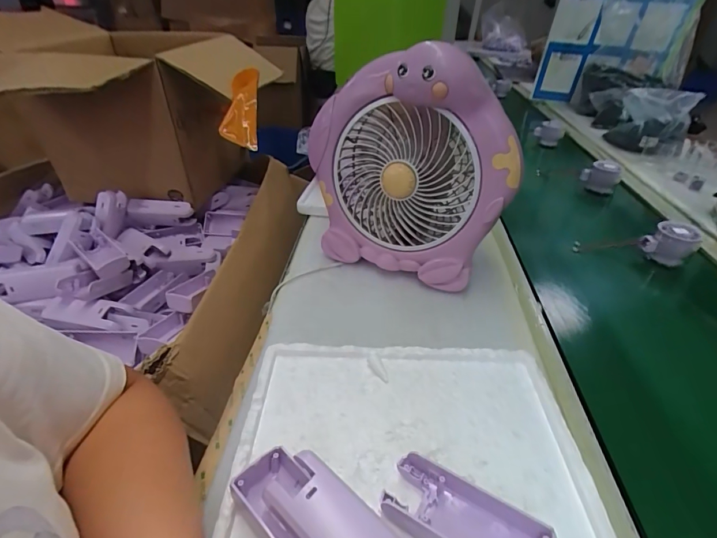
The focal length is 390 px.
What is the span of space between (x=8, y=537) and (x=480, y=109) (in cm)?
47.4

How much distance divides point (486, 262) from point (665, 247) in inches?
10.98

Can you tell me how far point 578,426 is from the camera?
1.199ft

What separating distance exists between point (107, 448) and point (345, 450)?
0.171 m

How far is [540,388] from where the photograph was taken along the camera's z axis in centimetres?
37.1

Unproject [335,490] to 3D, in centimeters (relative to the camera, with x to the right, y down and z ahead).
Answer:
(-1.6, 15.1, 26.8)

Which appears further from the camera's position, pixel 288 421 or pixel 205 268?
pixel 205 268

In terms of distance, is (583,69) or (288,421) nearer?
(288,421)

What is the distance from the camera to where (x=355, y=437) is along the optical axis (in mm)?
334

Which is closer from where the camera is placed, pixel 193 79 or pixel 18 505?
pixel 18 505

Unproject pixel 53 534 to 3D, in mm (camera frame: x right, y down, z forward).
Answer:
(-145, 126, 186)

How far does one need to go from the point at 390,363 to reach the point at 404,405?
0.166 ft

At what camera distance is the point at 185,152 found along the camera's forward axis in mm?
650

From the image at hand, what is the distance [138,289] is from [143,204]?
156 mm

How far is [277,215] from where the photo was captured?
74.0 cm

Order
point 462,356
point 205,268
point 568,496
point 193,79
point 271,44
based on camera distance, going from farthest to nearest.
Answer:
point 271,44 → point 205,268 → point 193,79 → point 462,356 → point 568,496

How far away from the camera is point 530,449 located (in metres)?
0.327

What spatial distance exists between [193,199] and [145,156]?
0.336 feet

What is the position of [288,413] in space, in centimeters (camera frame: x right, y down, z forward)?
(-6.3, 13.0, 35.2)

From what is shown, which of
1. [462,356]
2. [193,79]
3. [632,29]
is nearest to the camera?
[462,356]

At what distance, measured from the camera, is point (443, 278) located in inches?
19.65

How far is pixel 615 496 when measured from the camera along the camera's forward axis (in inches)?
12.55

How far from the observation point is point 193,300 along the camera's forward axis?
0.532 meters
